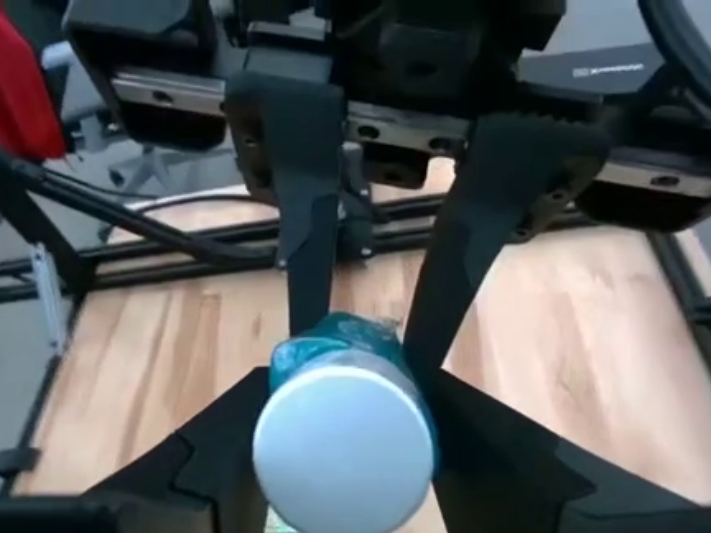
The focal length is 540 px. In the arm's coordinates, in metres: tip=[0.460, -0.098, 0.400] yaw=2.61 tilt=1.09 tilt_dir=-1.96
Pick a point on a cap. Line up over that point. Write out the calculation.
Cap: at (346, 453)
Spot straight below the gripper: (349, 390)
Gap right in the picture ≈ 0.004 m
Gap up in the picture ≈ -0.029 m
Picture right, in the arm's axes = (cos(yaw), sin(yaw)) = (cos(2.61), sin(2.61)) = (-0.862, 0.507)
Picture up, in the arm's axes = (-sin(yaw), cos(yaw)) = (-0.507, -0.862)
Move = gap right · picture right + gap up · picture up = 0.004 · (-0.862, 0.507) + (-0.029) · (-0.507, -0.862) = (0.011, 0.027) m
New position = tip + move = (0.460, -0.098) + (0.011, 0.027) = (0.471, -0.071) m
Distance to move = √(0.011² + 0.027²) = 0.029 m
Lined up before moving (within 0.02 m)? 0.029 ≥ 0.02, so no
